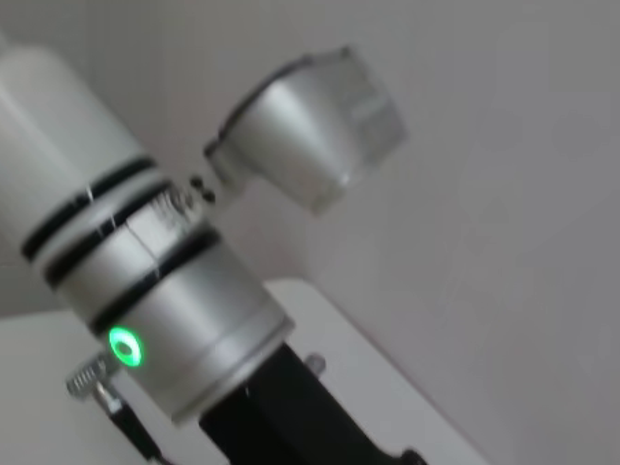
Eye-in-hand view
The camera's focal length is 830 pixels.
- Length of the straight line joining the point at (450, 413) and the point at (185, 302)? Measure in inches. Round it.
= 16
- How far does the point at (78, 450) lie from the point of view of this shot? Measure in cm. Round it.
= 62
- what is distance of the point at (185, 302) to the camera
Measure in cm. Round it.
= 34
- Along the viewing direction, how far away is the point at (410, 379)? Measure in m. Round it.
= 0.74
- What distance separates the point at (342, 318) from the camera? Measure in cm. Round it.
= 83
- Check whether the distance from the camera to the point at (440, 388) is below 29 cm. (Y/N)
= N.
